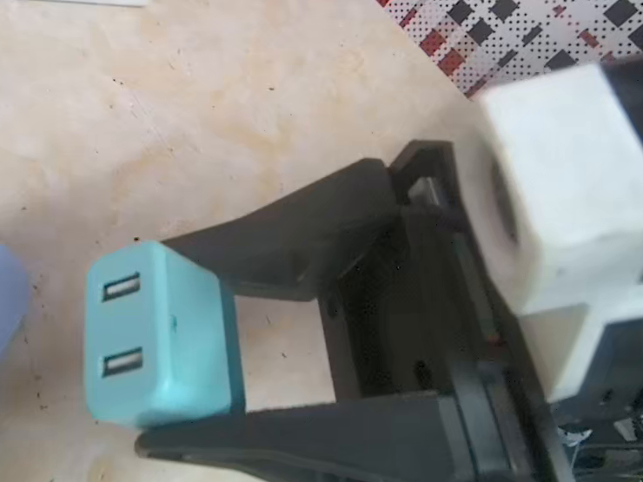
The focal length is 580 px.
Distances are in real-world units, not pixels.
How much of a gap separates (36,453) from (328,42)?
1.378ft

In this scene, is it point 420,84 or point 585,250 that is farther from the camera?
point 420,84

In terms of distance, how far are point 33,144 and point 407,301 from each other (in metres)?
0.247

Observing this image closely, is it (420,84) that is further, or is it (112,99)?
(420,84)

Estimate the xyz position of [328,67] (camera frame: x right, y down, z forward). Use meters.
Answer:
(0.003, -0.148, 0.530)

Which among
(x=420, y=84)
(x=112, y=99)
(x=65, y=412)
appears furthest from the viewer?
(x=420, y=84)

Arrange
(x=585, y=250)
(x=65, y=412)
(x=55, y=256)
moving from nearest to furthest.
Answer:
(x=585, y=250), (x=65, y=412), (x=55, y=256)

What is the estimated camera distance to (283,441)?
146 millimetres

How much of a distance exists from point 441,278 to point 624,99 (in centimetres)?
7.6

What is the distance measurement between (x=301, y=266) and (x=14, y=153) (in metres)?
0.221

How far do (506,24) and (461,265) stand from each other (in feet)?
1.872

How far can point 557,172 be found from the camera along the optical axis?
4.08 inches

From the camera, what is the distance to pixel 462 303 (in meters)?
0.171

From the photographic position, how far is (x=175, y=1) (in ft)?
1.481

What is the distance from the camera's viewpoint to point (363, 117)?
52.2 centimetres

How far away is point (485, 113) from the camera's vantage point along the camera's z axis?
0.112 metres

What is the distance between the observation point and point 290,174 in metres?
0.433

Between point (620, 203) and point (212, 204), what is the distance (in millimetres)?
302

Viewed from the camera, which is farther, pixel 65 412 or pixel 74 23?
pixel 74 23

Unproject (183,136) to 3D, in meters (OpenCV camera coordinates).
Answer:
(-0.095, -0.068, 0.388)

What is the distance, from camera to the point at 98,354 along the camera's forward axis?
143 millimetres

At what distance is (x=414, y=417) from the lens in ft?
0.512

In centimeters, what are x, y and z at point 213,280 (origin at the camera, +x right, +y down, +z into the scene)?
(-3.1, 1.0, 16.3)
